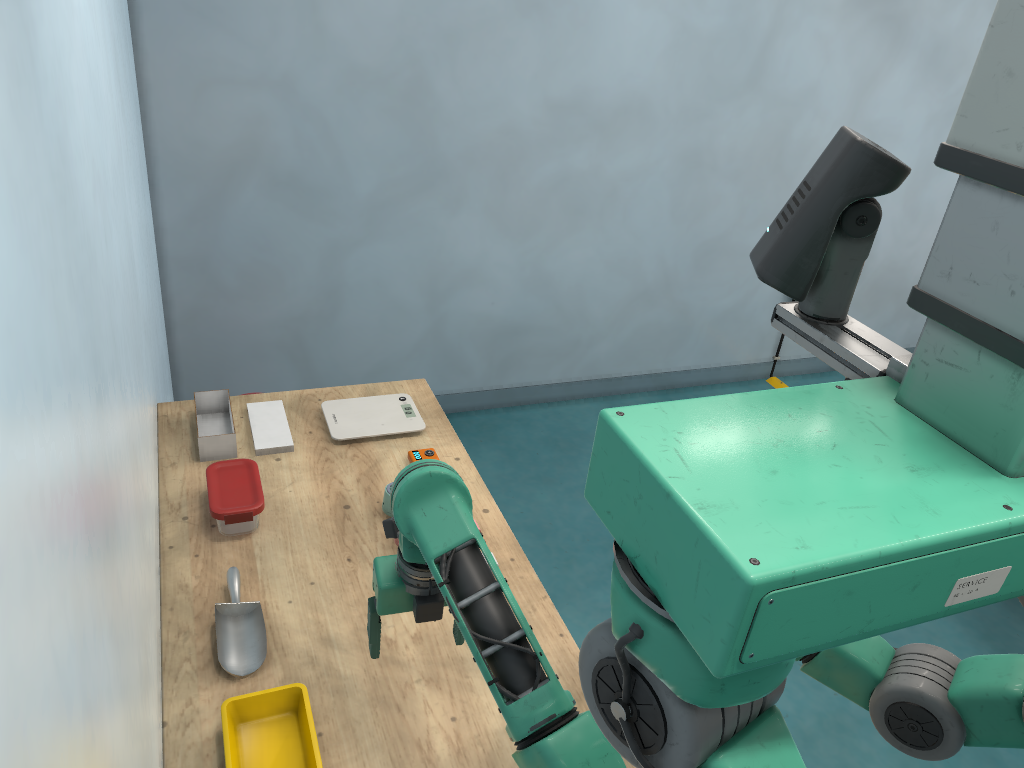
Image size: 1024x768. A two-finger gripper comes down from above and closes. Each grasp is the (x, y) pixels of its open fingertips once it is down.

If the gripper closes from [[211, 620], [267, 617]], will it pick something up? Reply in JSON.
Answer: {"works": true}

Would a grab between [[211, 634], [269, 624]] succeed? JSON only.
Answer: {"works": true}

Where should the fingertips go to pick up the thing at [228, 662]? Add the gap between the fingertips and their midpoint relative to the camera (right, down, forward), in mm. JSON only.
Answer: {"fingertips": [[210, 629], [268, 618]], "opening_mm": 90, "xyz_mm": [-446, 393, 1301]}

